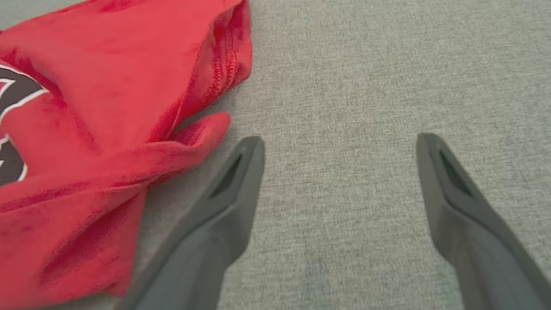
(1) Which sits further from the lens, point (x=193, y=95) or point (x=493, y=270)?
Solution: point (x=193, y=95)
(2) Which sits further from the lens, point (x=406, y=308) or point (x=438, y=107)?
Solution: point (x=438, y=107)
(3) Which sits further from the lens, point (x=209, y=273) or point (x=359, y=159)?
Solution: point (x=359, y=159)
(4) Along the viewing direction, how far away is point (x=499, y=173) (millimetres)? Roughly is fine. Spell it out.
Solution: one hundred forty-eight millimetres
